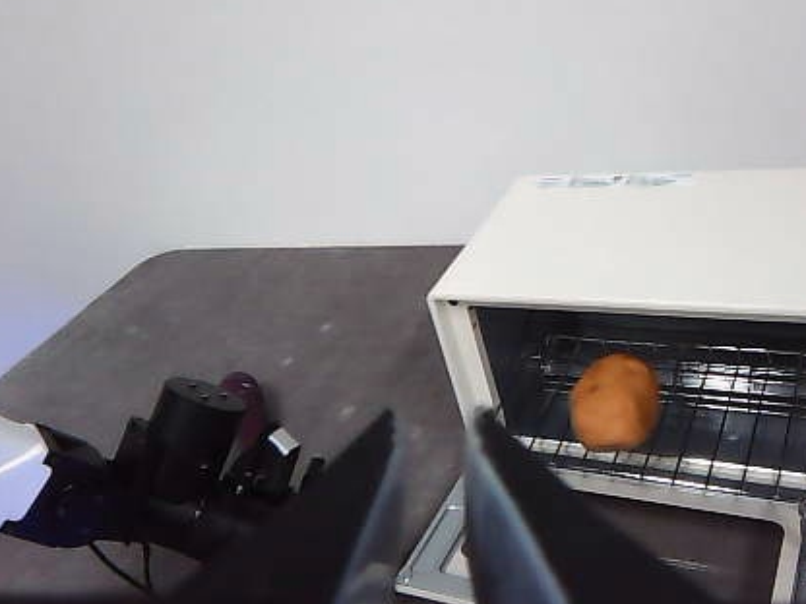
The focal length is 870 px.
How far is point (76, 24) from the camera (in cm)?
119.8
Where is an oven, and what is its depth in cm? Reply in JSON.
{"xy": [783, 297], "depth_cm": 57.4}
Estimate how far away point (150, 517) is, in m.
0.590
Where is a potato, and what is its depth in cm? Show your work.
Pixel: (615, 407)
Opposite edges: (614, 355), (614, 450)
Size in pixels = 450 - 355 = 95 px
Actual size ≈ 7.4 cm
Depth = focal length · actual size / size in pixels = 870 · 7.4 / 95 = 67.8 cm
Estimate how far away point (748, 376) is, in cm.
74.8
